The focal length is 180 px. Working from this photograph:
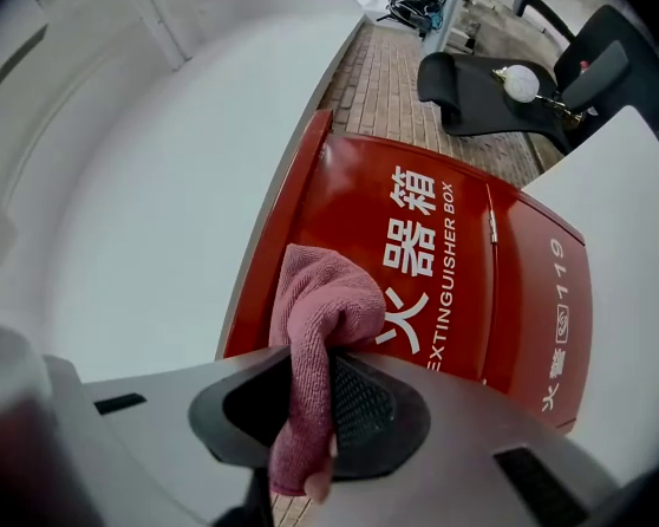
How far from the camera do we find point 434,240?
5.49 inches

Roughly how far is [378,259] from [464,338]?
99 mm

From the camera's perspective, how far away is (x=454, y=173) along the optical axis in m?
0.161

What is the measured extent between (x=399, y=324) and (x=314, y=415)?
8.2 centimetres

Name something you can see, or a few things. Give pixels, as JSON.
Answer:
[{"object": "pink cloth", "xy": [325, 303]}]

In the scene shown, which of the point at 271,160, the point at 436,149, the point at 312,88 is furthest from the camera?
the point at 436,149

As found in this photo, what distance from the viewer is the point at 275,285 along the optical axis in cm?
11.9

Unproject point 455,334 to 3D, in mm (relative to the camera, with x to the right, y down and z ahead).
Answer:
(101, 57, 124)

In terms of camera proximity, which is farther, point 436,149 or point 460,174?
point 436,149

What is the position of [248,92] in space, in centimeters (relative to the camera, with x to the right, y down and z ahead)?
(-31.8, -69.4, 50.4)

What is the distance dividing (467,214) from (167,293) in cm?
60.3

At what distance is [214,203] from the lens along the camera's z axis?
408mm

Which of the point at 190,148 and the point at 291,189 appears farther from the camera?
the point at 190,148

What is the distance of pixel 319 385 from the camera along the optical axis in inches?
3.53

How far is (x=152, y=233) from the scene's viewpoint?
0.381 metres

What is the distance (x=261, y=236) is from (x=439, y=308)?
14.8 centimetres

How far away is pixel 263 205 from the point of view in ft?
1.408

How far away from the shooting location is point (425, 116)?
66.3 cm
